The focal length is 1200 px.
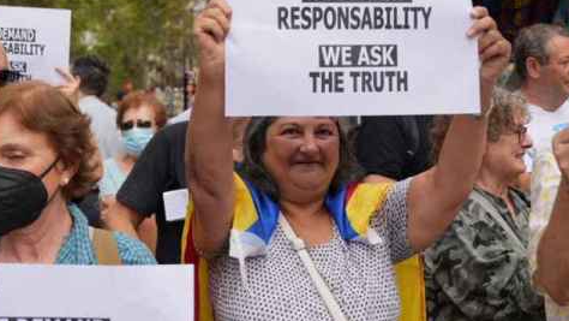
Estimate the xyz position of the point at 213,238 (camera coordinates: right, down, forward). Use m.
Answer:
(-0.19, 0.20, 3.16)

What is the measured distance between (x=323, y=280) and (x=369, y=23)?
70 cm

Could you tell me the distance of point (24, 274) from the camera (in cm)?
243

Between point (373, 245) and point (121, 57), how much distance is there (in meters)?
71.1

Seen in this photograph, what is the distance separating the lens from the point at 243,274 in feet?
10.3

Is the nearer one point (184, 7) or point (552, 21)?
point (552, 21)

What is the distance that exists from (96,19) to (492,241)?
63096mm

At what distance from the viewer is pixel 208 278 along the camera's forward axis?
3.30 metres

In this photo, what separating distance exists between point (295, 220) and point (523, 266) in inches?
32.6

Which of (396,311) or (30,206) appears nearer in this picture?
(30,206)

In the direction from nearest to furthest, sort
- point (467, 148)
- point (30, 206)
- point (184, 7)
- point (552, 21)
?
point (30, 206) < point (467, 148) < point (552, 21) < point (184, 7)

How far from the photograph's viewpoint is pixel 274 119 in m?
3.37

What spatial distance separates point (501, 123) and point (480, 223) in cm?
40

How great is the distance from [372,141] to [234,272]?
8.87 ft

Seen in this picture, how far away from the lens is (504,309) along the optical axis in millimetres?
3665

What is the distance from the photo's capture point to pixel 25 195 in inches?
108

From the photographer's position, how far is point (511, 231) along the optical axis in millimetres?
3822

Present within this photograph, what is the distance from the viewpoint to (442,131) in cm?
392

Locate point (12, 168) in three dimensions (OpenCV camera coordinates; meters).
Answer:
(-0.63, 0.02, 2.79)

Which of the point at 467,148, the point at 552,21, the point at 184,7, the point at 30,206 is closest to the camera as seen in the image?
the point at 30,206

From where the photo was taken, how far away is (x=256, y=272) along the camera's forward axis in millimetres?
3172

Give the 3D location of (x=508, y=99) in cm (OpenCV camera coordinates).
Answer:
(76, -21, 404)

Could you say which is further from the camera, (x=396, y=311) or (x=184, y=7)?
(x=184, y=7)
